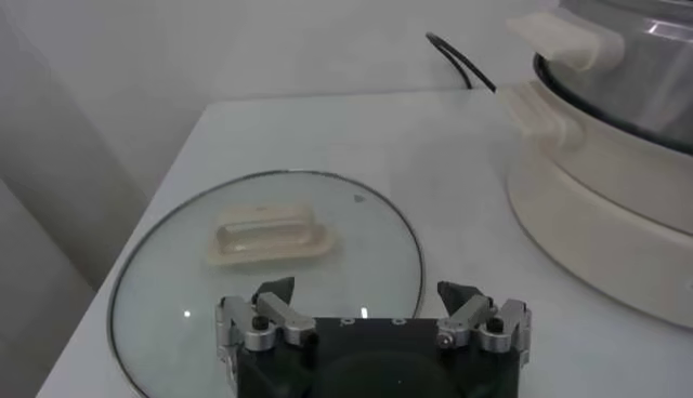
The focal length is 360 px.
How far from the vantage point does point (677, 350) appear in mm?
265

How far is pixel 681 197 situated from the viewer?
22.5cm

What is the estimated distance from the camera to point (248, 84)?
58.1 centimetres

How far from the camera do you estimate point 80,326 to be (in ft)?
0.966

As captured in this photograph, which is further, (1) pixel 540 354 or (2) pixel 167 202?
(2) pixel 167 202

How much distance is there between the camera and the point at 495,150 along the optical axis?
0.473m

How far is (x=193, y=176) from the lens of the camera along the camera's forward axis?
447 millimetres

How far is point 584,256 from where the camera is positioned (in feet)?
0.964

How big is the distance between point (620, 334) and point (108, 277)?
0.441 metres

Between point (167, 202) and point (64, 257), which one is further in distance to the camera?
point (64, 257)

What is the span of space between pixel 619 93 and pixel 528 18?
3.46 inches

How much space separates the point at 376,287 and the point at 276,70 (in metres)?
0.411

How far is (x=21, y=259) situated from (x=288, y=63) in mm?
500

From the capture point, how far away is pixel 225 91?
58.4 centimetres

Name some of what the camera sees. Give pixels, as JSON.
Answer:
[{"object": "glass lid", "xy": [336, 212]}]

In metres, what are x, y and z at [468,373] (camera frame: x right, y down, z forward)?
(0.044, 0.061, 0.129)

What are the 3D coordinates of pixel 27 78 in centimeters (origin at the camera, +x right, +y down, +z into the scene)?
(-48.8, -19.3, 54.2)

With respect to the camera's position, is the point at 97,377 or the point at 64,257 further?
the point at 64,257
